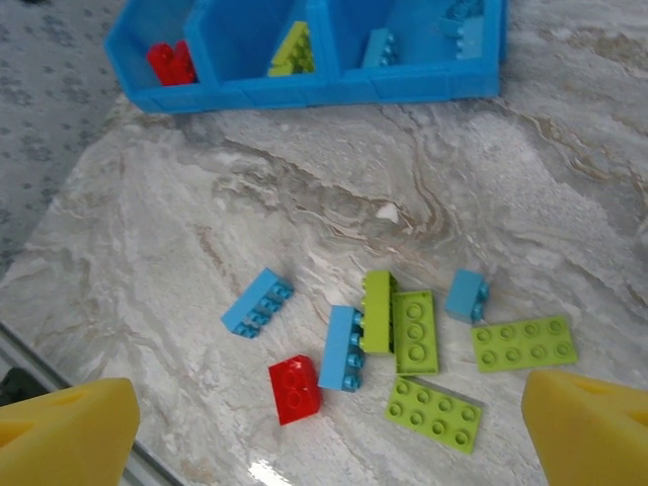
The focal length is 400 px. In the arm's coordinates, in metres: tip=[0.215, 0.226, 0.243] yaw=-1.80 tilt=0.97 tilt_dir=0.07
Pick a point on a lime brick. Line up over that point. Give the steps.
Lime brick: at (534, 343)
Where the gripper would land: (455, 423)
Gap right in the image: about 0.061 m
Gap up in the image: about 0.049 m
Image right, in the arm's axes = (cos(yaw), sin(yaw)) = (cos(-1.80), sin(-1.80)) = (-0.227, -0.974)
Image up, in the arm's axes = (-sin(yaw), cos(yaw)) = (0.974, -0.227)
Move = gap right * image right + gap up * image up = 0.061 * (-0.227, -0.974) + 0.049 * (0.974, -0.227) = (0.034, -0.071) m
Goal = tip + move = (0.215, 0.226) + (0.034, -0.071) = (0.249, 0.155) m
Distance to move = sqrt(0.034^2 + (-0.071)^2) = 0.079 m
Lined up before moving (within 0.02 m)? 0.079 >= 0.02, so no
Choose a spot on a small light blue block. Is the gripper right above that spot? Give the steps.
Small light blue block: at (467, 299)
Where the gripper would land: (455, 423)
Gap right in the image: about 0.024 m
Gap up in the image: about 0.079 m
Image right, in the arm's axes = (cos(yaw), sin(yaw)) = (cos(-1.80), sin(-1.80)) = (-0.227, -0.974)
Image up, in the arm's axes = (-sin(yaw), cos(yaw)) = (0.974, -0.227)
Move = gap right * image right + gap up * image up = 0.024 * (-0.227, -0.974) + 0.079 * (0.974, -0.227) = (0.071, -0.041) m
Goal = tip + move = (0.215, 0.226) + (0.071, -0.041) = (0.286, 0.185) m
Distance to move = sqrt(0.071^2 + (-0.041)^2) = 0.082 m
Lined up (within 0.02 m)? 0.082 >= 0.02, so no
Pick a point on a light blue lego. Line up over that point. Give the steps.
Light blue lego: at (253, 309)
Where the gripper would land: (455, 423)
Gap right in the image: about -0.155 m
Gap up in the image: about 0.096 m
Image right, in the arm's axes = (cos(yaw), sin(yaw)) = (cos(-1.80), sin(-1.80)) = (-0.227, -0.974)
Image up, in the arm's axes = (-sin(yaw), cos(yaw)) = (0.974, -0.227)
Move = gap right * image right + gap up * image up = -0.155 * (-0.227, -0.974) + 0.096 * (0.974, -0.227) = (0.129, 0.129) m
Goal = tip + move = (0.215, 0.226) + (0.129, 0.129) = (0.344, 0.355) m
Distance to move = sqrt(0.129^2 + 0.129^2) = 0.182 m
Lined up before moving (within 0.02 m)? 0.182 >= 0.02, so no
